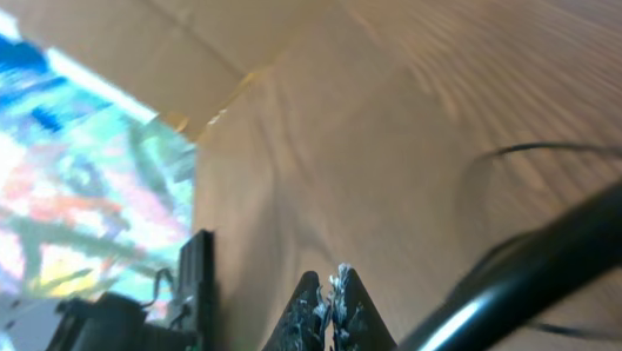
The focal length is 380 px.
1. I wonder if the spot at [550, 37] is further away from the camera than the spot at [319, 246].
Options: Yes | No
No
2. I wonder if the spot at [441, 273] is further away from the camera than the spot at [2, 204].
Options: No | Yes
No
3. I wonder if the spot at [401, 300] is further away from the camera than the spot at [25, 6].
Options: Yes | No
No
